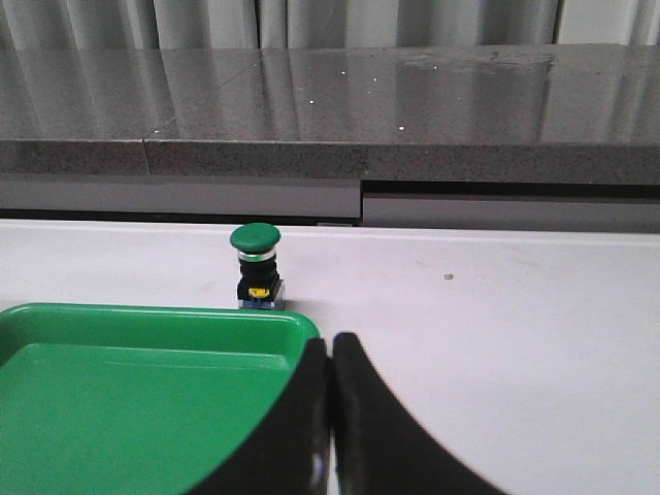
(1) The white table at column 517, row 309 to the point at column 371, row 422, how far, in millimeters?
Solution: 373mm
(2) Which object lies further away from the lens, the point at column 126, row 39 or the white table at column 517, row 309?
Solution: the point at column 126, row 39
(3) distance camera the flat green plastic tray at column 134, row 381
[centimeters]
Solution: 35.8cm
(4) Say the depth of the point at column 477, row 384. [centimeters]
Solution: 34.8cm
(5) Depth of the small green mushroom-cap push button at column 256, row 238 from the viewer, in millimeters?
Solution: 380mm
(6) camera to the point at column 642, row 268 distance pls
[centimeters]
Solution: 46.7cm
